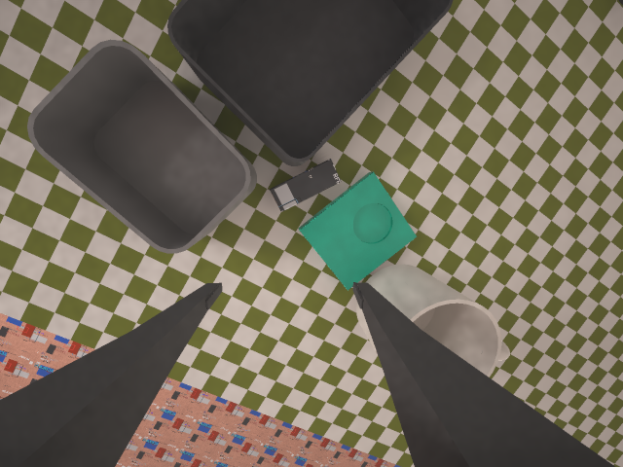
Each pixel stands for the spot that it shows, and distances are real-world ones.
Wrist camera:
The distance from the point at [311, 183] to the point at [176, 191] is 11.4 centimetres.
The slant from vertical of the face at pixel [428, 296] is 0 deg.
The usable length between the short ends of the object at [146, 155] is 11.1 centimetres.
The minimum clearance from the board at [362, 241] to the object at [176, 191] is 5.3 centimetres.
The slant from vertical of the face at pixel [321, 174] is 90 deg.
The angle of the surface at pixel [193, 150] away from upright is 90 deg.
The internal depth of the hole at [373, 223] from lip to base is 0.3 centimetres.
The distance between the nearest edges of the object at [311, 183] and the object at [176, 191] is 1.3 centimetres.
